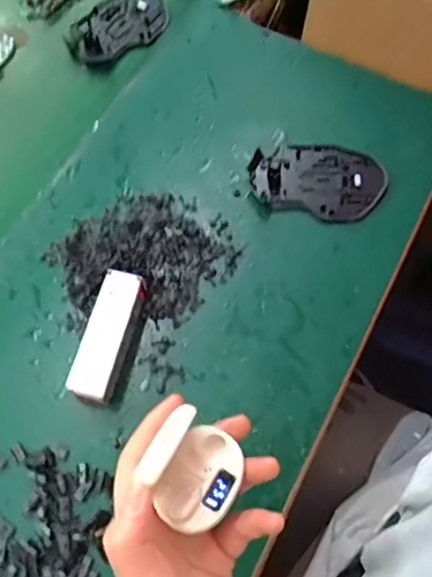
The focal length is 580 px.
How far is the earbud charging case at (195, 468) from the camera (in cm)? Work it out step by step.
Endpoints: (227, 433), (159, 517)
Real size ≈ 5.7 cm
Size in the image = sqrt((227 - 159)^2 + (517 - 433)^2) = 108 px
Depth = focal length * real size / size in the image = 580 * 5.7 / 108 = 30.6 cm
